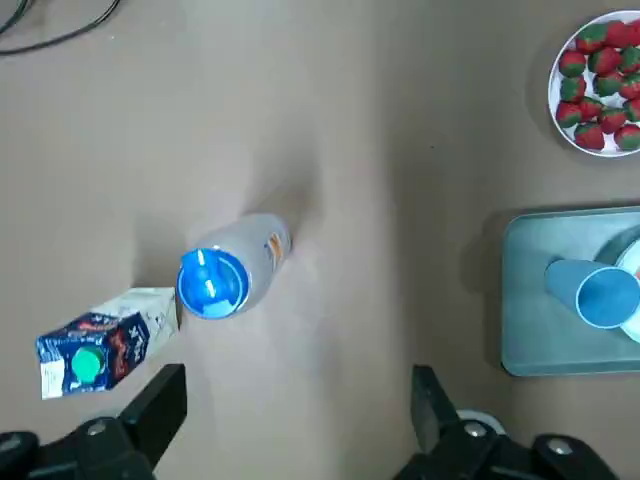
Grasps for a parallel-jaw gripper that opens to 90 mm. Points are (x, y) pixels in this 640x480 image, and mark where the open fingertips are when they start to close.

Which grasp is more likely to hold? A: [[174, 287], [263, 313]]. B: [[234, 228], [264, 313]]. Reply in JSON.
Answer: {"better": "A", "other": "slips"}

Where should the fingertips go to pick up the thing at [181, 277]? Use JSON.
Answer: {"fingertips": [[194, 238], [258, 309]]}

